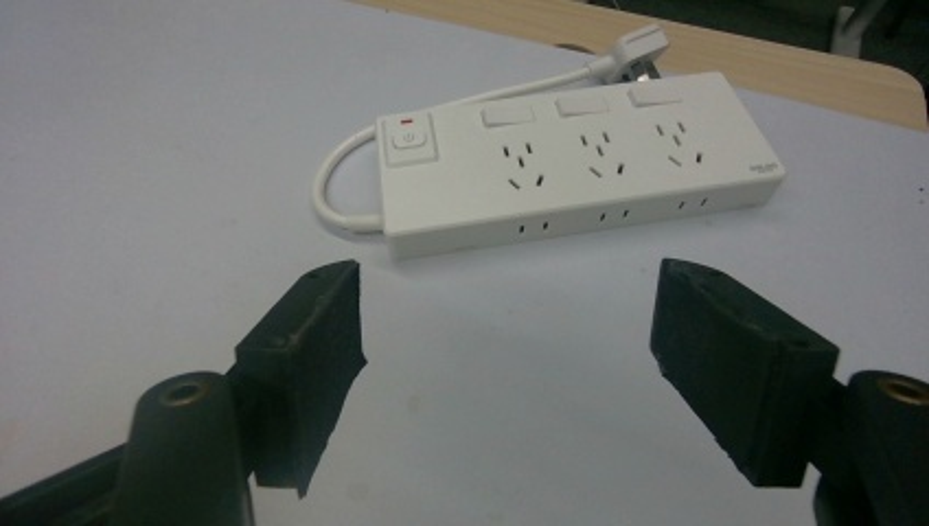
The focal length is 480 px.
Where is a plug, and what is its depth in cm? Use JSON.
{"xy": [623, 66], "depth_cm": 29.7}
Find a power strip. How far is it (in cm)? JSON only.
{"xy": [533, 167], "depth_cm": 25.5}
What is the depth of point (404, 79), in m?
0.334
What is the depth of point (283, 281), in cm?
25.4
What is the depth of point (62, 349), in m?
0.238
